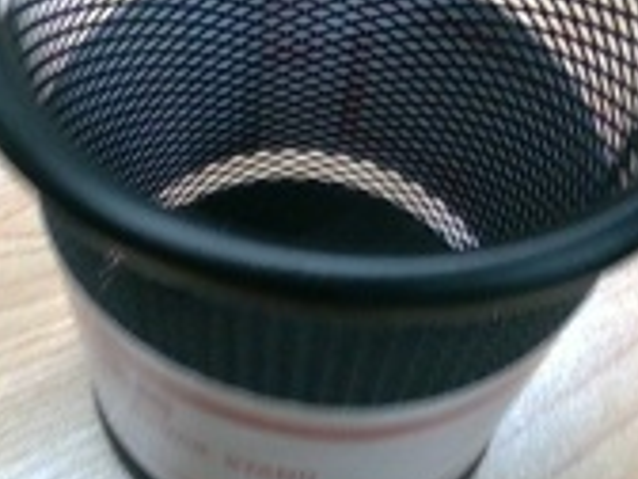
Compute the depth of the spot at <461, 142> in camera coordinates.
15.5 cm
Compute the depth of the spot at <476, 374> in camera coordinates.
9.7 cm
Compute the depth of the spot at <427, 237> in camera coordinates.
17.8 cm
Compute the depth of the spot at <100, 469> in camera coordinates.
15.7 cm
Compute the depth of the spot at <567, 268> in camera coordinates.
7.8 cm
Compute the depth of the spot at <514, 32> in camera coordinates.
13.4 cm
